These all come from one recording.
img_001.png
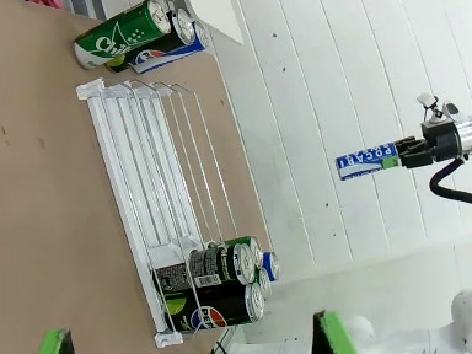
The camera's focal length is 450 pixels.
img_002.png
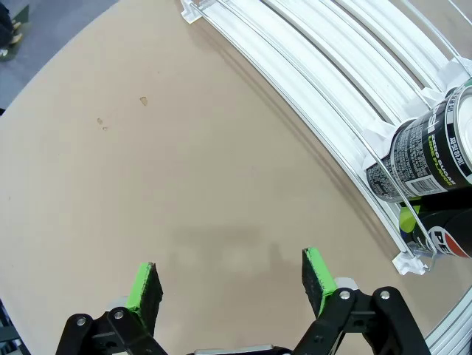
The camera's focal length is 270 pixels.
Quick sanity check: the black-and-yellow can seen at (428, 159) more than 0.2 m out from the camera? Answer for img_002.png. nope
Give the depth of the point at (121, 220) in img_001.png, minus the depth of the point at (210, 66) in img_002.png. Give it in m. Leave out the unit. 0.318
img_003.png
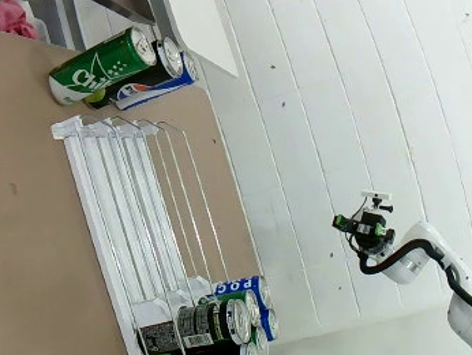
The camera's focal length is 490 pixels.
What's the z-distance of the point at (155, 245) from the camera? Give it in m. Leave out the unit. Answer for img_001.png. 0.644
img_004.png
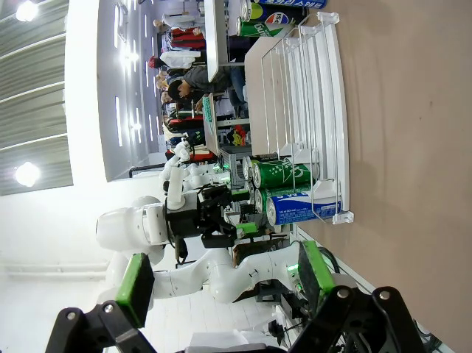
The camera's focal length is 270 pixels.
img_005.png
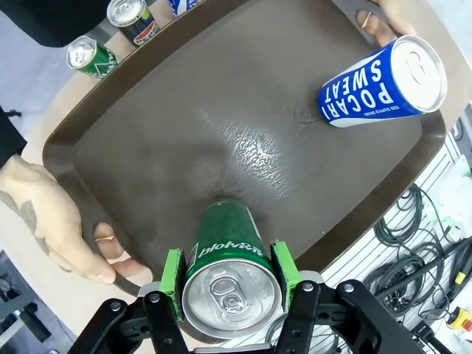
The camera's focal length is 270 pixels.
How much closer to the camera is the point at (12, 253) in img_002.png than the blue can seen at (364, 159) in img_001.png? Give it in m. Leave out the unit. 0.628
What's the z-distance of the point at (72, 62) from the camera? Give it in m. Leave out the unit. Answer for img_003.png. 0.565
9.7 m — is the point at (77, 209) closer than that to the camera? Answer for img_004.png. yep
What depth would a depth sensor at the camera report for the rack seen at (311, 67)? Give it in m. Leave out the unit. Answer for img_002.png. 0.252
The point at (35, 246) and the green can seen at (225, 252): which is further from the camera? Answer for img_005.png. point at (35, 246)
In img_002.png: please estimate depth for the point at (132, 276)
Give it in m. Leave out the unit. 0.247
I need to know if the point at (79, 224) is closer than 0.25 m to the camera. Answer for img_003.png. nope
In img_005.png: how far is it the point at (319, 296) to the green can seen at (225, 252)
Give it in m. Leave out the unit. 0.052
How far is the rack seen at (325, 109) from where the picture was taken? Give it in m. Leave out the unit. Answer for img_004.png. 0.490
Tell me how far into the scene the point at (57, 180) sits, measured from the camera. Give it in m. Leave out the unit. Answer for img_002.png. 0.270
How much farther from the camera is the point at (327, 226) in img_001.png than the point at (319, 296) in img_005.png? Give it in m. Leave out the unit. 1.646
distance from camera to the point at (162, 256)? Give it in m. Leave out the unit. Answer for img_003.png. 0.732
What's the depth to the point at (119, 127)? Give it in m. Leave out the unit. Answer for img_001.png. 0.631
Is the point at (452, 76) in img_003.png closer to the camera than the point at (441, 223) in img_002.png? nope
